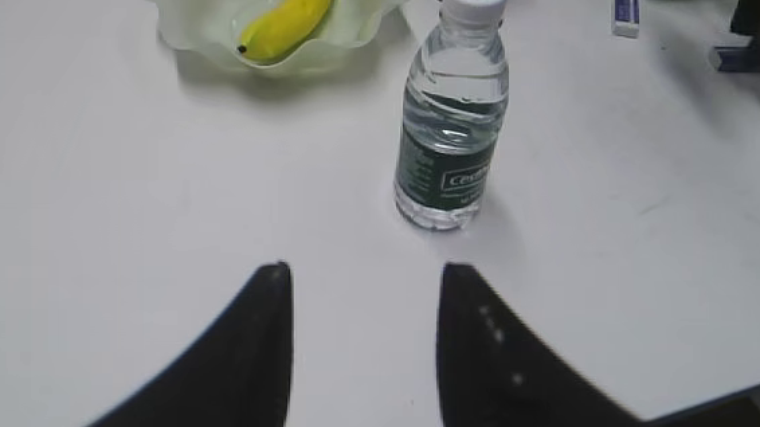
How far must the end effector move forward until its tips are level with the bottle near [453, 124]? No need to be exact. -> approx. 24 centimetres
How far must the arm move sideways so the gripper is aligned with the bottle near [453, 124]? No need to be exact. -> 5 centimetres to the right
